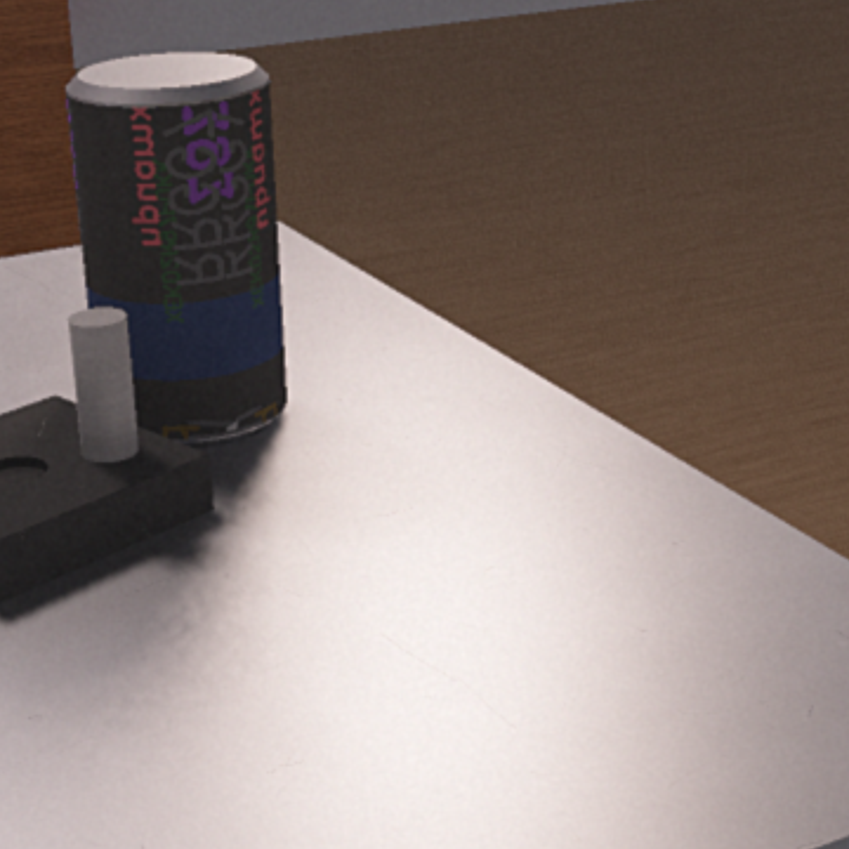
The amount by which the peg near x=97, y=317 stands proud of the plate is 0.04 metres.
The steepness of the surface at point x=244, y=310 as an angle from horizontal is 90°.
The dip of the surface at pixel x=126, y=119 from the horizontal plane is 90°.
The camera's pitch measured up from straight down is 67°.
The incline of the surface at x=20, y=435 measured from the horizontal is 0°.
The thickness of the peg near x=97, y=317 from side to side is 0.02 metres.
